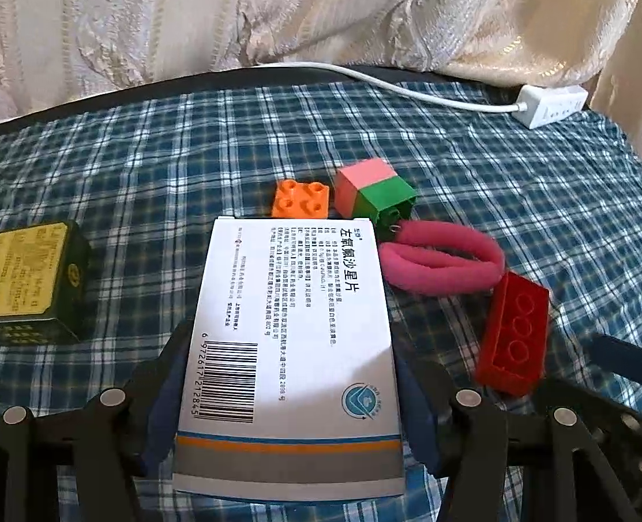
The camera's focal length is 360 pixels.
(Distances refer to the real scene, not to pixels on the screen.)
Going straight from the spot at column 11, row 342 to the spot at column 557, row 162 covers 47.9 cm.
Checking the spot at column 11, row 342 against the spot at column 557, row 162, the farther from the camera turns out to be the spot at column 557, row 162.
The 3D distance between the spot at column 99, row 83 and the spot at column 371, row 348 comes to 39.1 cm.
